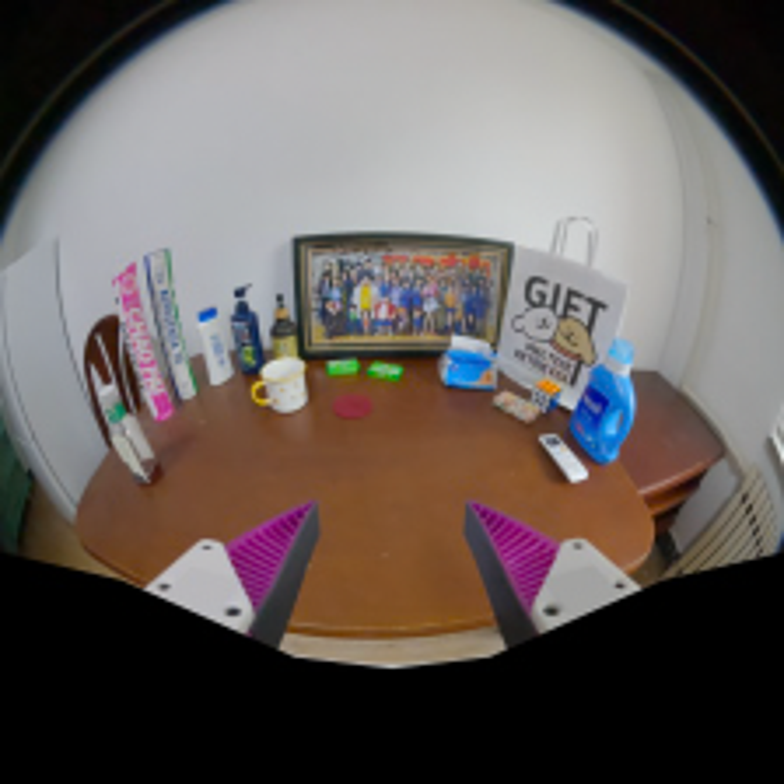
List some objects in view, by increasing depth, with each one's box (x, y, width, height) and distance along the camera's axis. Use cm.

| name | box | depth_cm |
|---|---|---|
| blue detergent bottle | [570, 340, 67, 126] | 49.3 |
| white remote control | [539, 434, 49, 49] | 53.8 |
| white gift bag | [497, 217, 129, 193] | 61.1 |
| red round coaster | [332, 396, 39, 24] | 65.4 |
| white mug | [252, 357, 56, 56] | 65.8 |
| dark blue pump bottle | [231, 284, 31, 90] | 67.9 |
| white blue bottle | [196, 308, 38, 77] | 69.4 |
| blue tissue pack | [438, 340, 59, 48] | 71.5 |
| glass bottle | [270, 294, 28, 63] | 72.2 |
| green small box | [368, 360, 34, 22] | 75.0 |
| green small box | [326, 357, 34, 17] | 77.0 |
| framed group photo | [294, 234, 220, 123] | 78.6 |

